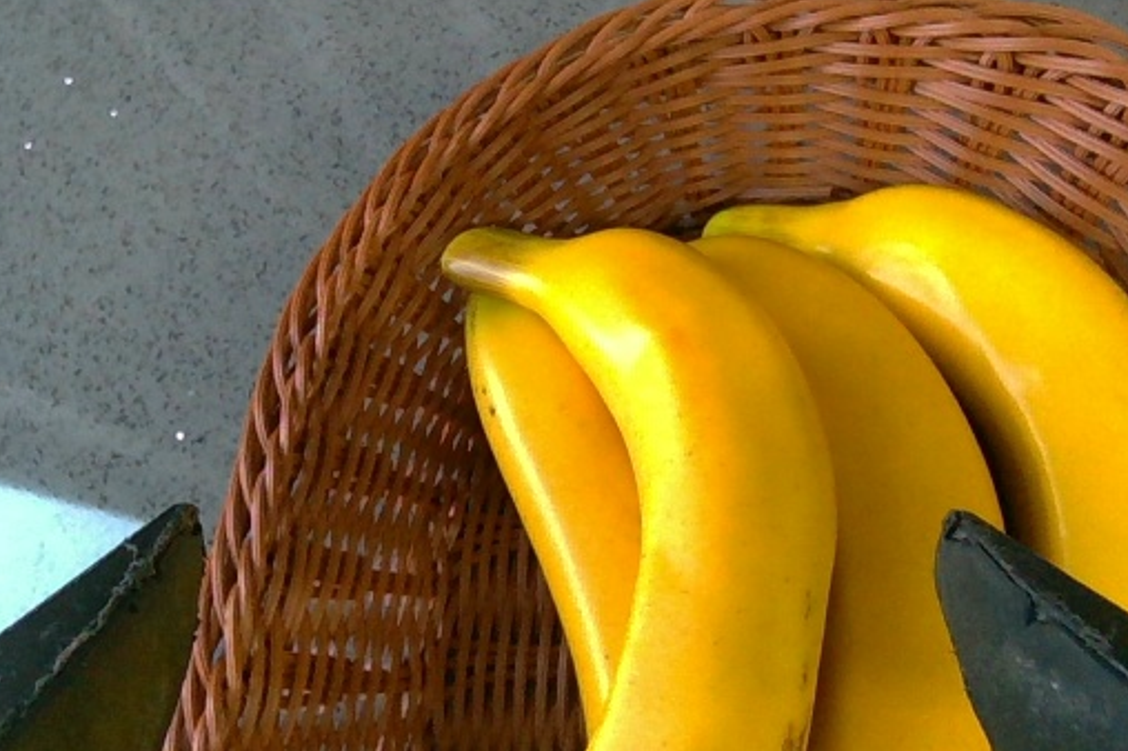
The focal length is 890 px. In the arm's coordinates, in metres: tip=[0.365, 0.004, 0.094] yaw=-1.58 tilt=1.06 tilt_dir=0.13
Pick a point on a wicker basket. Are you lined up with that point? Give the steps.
Wicker basket: at (376, 705)
Going straight down, the gripper lands at: (622, 635)
Offset right in the image ≈ -0.065 m
Offset up in the image ≈ -0.003 m
Image right, in the arm's axes = (cos(yaw), sin(yaw)) = (cos(-1.58), sin(-1.58)) = (-0.009, -1.000)
Image up, in the arm's axes = (-sin(yaw), cos(yaw)) = (1.000, -0.009)
Move = offset right × image right + offset up × image up = -0.065 × (-0.009, -1.000) + (-0.003) × (1.000, -0.009) = (-0.002, 0.065) m
Target = tip + move = (0.365, 0.004) + (-0.002, 0.065) = (0.363, 0.069) m
Length of the move = √((-0.002)² + 0.065²) = 0.065 m
Lined up (within 0.02 m)? 0.065 ≥ 0.02, so no
